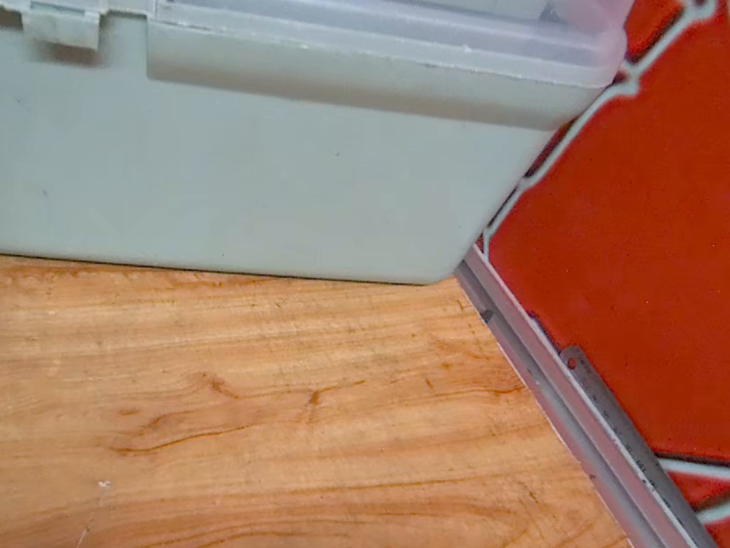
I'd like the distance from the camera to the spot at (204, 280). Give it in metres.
0.271
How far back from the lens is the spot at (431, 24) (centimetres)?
21.1
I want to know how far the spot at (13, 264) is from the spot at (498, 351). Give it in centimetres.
22.7
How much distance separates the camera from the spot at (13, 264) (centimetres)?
23.7
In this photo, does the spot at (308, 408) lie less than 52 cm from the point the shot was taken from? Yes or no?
yes
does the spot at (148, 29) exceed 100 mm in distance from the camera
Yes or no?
yes
